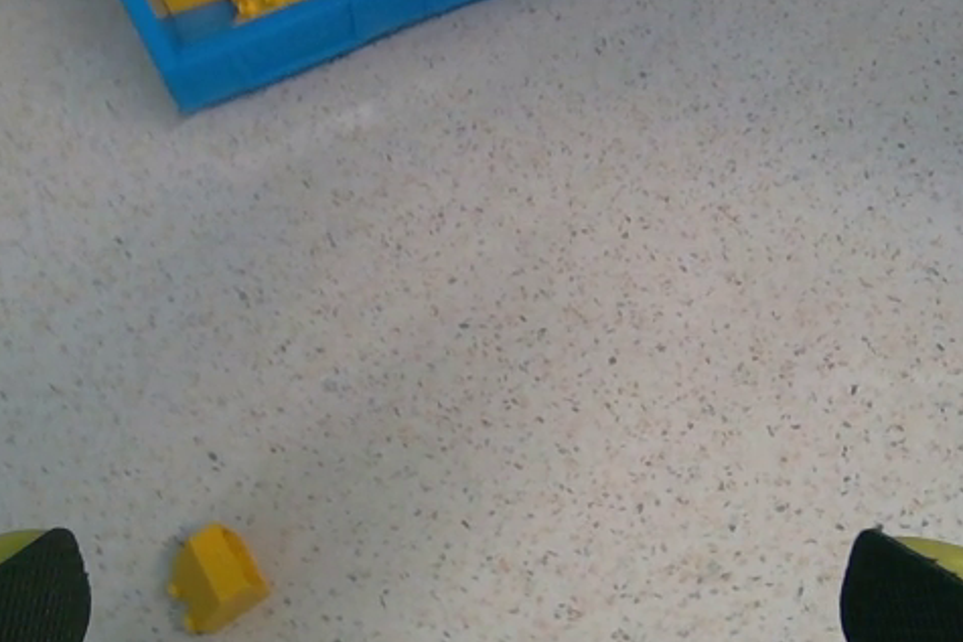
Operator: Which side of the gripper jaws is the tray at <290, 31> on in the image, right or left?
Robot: left
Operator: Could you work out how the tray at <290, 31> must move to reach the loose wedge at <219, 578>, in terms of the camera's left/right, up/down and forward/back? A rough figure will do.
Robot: left: 5 millimetres; down: 258 millimetres; back: 115 millimetres
